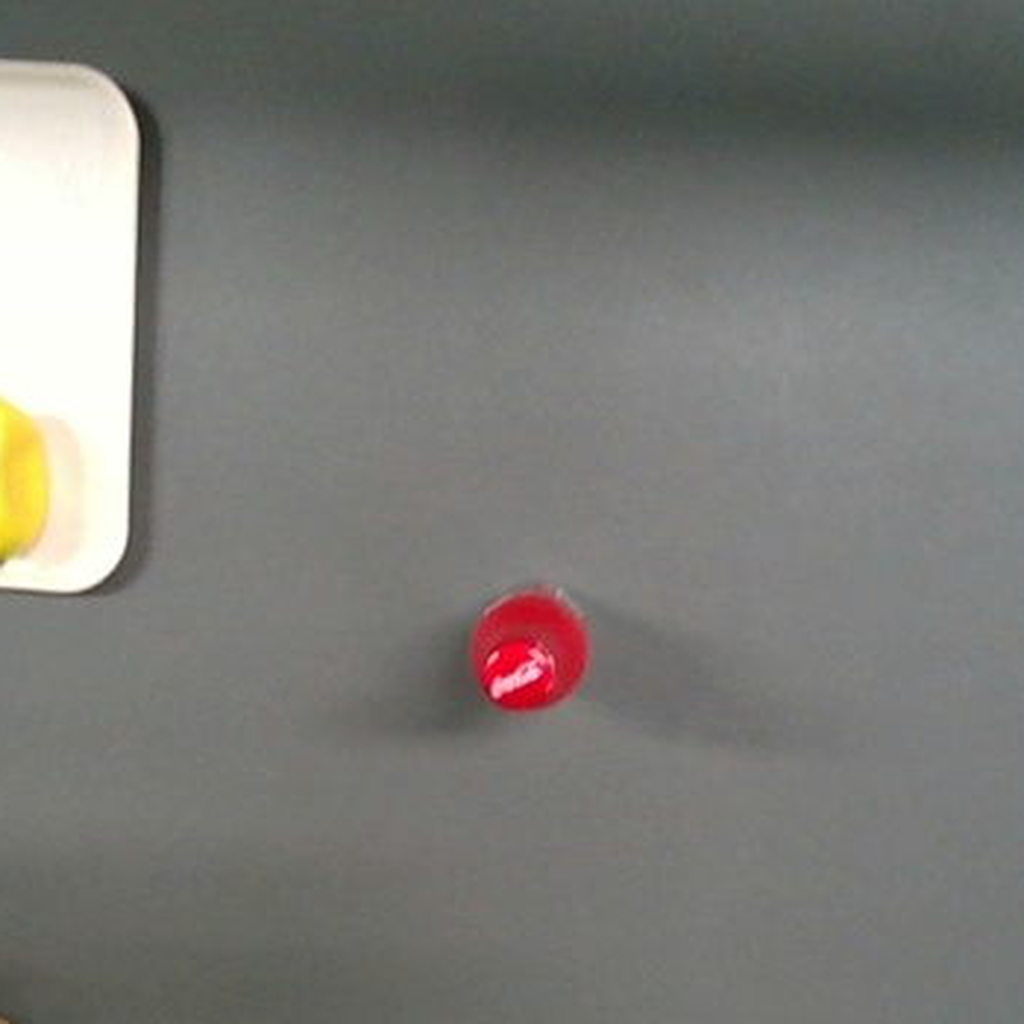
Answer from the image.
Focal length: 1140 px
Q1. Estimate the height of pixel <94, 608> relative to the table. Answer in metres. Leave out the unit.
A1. 0.000

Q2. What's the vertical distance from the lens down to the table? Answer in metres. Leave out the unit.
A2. 0.598

